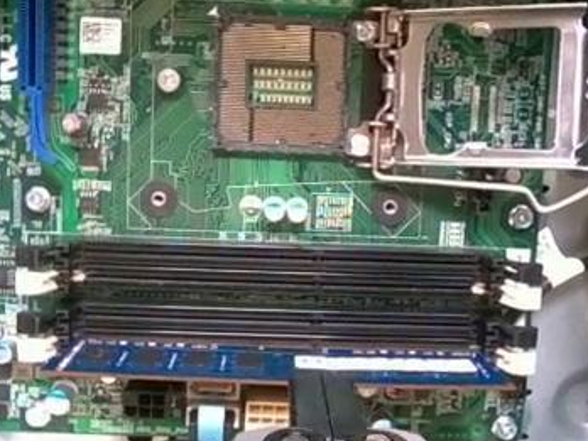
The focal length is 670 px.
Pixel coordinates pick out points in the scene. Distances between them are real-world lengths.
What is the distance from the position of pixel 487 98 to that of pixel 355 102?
0.140 ft

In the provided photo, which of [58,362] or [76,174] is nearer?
[58,362]

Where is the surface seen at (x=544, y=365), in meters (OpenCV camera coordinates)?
(0.089, 0.052, 0.240)

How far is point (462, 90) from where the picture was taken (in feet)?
0.709

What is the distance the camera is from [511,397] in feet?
0.751

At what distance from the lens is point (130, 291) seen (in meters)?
0.214

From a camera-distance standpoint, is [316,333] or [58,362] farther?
[316,333]

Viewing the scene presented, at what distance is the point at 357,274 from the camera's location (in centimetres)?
21.6

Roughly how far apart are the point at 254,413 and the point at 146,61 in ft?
0.383

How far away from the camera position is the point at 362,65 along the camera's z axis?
0.700ft

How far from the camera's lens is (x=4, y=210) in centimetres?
21.4

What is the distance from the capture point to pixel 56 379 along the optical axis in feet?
0.726

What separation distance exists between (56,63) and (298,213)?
9.0cm

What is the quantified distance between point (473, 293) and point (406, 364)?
35 mm

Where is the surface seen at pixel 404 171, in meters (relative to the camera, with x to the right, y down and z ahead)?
(0.036, -0.016, 0.218)

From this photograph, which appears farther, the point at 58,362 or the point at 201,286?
the point at 201,286

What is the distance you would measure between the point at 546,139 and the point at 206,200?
0.354 feet

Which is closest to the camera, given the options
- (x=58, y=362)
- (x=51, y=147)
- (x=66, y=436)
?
(x=58, y=362)

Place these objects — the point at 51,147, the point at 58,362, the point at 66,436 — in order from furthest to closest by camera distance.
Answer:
the point at 66,436 > the point at 51,147 > the point at 58,362

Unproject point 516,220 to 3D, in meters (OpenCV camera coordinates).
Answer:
(0.072, 0.000, 0.220)

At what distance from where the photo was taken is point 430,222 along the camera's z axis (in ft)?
0.724

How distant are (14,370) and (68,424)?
0.085 feet

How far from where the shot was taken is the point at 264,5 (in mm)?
210
